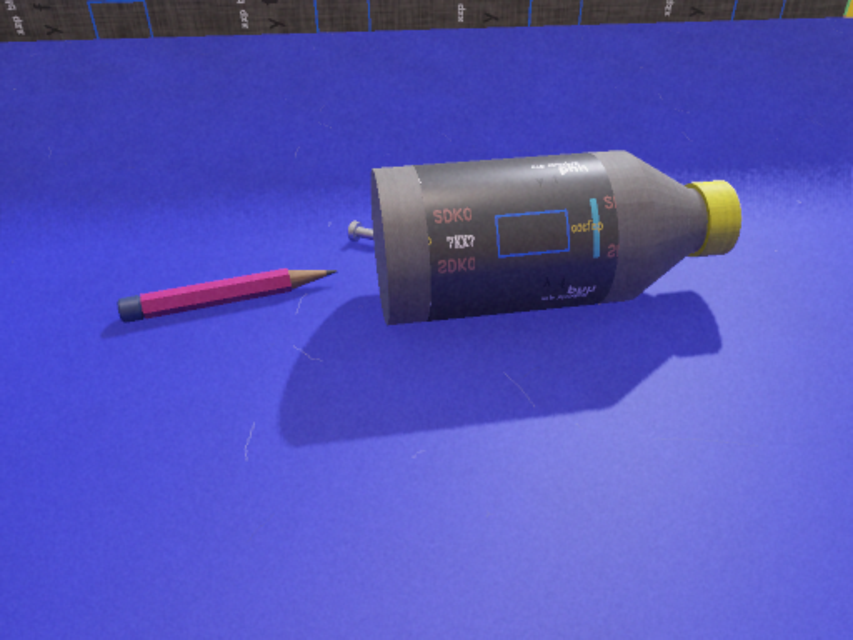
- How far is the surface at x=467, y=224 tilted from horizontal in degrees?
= 50
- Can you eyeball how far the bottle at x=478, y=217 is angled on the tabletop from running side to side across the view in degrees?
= 9
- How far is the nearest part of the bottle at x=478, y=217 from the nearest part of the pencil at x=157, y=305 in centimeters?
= 1.7
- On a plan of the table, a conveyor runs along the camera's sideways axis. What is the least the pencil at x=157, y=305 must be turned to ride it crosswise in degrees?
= 71
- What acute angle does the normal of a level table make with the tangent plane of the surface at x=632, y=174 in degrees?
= 69
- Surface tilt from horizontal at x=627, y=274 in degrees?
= 83
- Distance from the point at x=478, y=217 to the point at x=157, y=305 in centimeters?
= 13.3
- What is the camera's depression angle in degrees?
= 36
